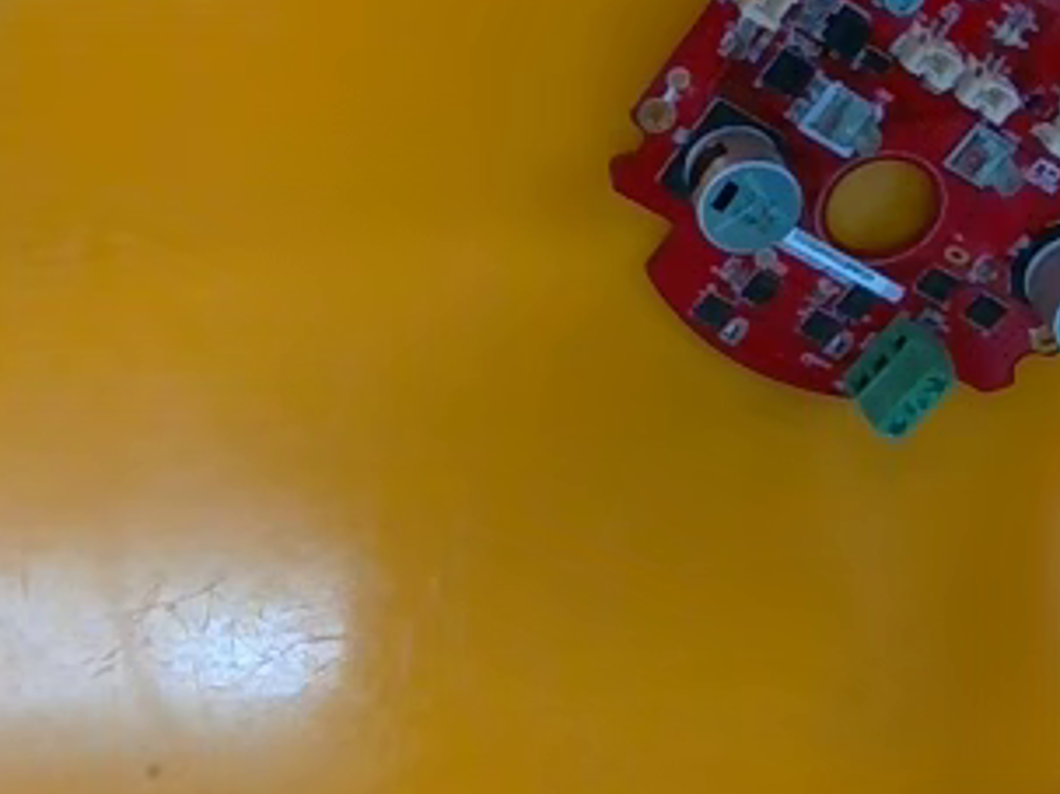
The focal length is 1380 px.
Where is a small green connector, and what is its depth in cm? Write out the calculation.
Location: (900, 379)
Endpoints: (865, 412), (937, 341)
Size in pixels = √((937 − 865)² + (412 − 341)²) = 101 px
Real size ≈ 1.7 cm
Depth = focal length × real size / size in pixels = 1380 × 1.7 / 101 = 23.2 cm
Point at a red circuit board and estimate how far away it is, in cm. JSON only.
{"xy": [1040, 5], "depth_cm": 21.0}
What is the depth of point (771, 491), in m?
0.26
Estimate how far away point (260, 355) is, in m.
0.24
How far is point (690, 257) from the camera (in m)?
0.23
